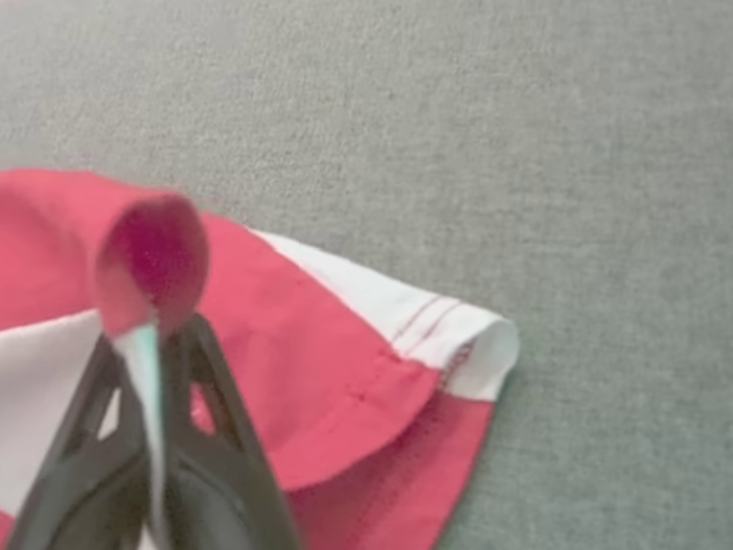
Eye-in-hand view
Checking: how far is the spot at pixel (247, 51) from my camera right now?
30.8 cm or so.
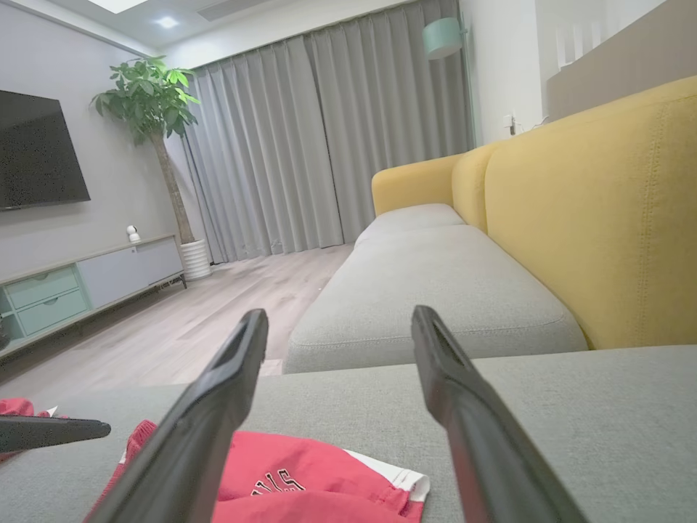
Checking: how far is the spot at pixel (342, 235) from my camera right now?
396.5 cm or so.
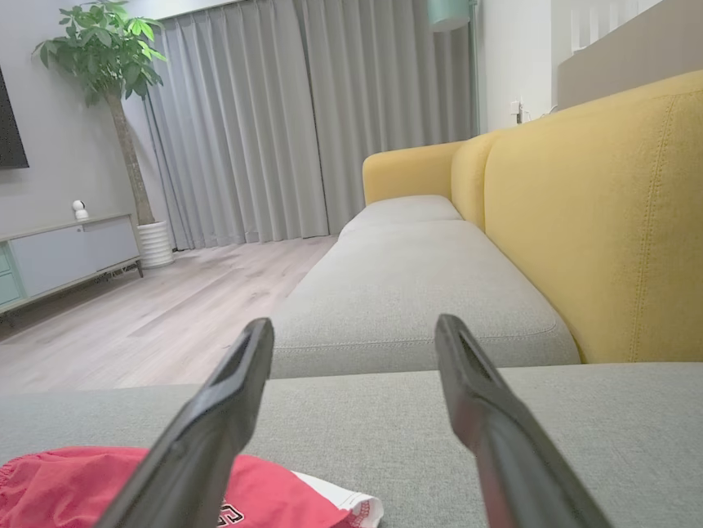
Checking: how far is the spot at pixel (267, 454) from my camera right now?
32.9 cm or so.
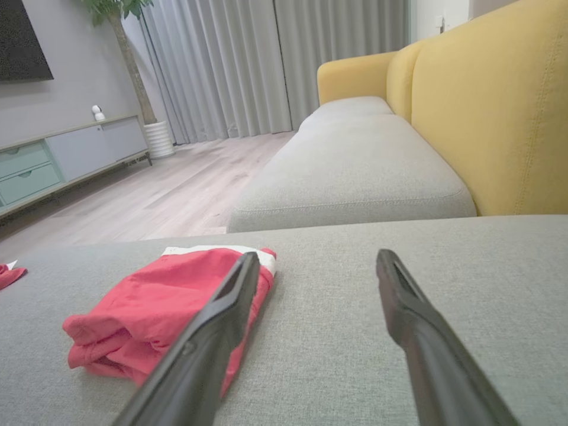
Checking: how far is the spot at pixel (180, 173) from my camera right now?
264.5 cm or so.
